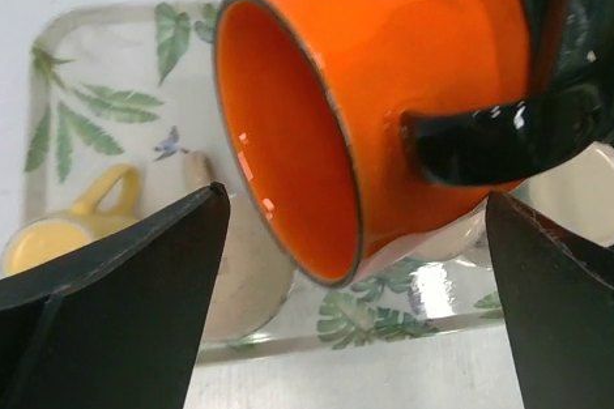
Measuring how far the orange mug is from the curved handle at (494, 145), with the tape's end hooked on the curved handle, which way does the tape run across the photo: left or right?
=> Left.
If you cut the picture in two and binned the half without the curved handle, which half, right or left, did you bin?
=> Left.
If y counts upward from the bottom of the image, does max(y of the orange mug, y of the curved handle) equal the y of the orange mug?
=> Yes.
